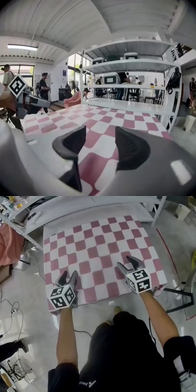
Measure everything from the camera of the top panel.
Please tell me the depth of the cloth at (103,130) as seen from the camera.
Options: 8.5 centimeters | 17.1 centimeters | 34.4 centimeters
34.4 centimeters
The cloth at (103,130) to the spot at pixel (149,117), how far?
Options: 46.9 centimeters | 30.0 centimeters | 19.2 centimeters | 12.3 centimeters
46.9 centimeters
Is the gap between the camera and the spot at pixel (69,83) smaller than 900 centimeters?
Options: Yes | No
Yes
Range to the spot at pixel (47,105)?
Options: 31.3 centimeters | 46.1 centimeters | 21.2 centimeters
21.2 centimeters
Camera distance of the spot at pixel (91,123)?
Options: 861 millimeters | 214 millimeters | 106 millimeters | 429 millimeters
429 millimeters
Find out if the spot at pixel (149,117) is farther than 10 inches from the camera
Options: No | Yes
Yes
